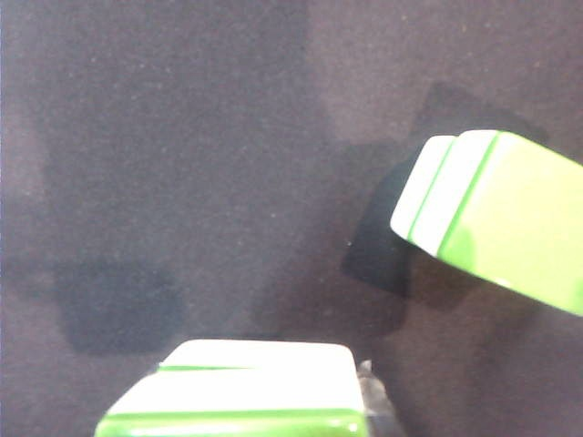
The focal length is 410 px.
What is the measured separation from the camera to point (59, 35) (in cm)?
11.9

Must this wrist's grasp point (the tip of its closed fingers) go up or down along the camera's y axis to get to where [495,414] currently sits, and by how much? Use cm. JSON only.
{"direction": "down", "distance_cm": 3.8}

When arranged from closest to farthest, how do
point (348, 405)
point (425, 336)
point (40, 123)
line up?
point (348, 405) < point (40, 123) < point (425, 336)

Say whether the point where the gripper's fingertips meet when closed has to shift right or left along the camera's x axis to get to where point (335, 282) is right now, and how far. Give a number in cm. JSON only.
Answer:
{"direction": "right", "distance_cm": 2.2}

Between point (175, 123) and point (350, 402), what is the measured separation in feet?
0.308

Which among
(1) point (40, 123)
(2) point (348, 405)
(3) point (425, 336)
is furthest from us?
(3) point (425, 336)

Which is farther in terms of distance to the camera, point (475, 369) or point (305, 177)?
point (475, 369)

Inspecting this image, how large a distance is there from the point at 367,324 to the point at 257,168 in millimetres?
67

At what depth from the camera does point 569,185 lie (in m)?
0.096

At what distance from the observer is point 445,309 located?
0.490 ft

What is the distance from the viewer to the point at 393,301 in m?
0.147

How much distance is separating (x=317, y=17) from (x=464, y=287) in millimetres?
103

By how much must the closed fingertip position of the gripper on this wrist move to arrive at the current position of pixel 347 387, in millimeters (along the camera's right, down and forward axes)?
(19, -4, -11)

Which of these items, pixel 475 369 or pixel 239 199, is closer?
pixel 239 199

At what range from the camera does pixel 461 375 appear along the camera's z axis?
0.511 ft

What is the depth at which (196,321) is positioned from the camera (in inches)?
5.53

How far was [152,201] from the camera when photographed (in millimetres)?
131

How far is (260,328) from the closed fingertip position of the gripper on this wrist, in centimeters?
4.9

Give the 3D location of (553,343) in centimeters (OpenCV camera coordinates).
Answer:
(9.6, 4.7, 15.7)

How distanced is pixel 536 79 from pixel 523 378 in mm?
109

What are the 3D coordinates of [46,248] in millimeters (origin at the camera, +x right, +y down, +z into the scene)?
(-79, 9, 131)

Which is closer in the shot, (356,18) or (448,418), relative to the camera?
(356,18)

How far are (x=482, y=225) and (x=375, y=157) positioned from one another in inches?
1.84

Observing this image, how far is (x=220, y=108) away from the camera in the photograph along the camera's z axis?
0.127 m

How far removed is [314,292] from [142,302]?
0.189ft

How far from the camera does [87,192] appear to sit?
0.421 ft

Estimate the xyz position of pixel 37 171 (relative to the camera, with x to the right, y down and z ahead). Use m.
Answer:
(-0.079, -0.015, 0.126)
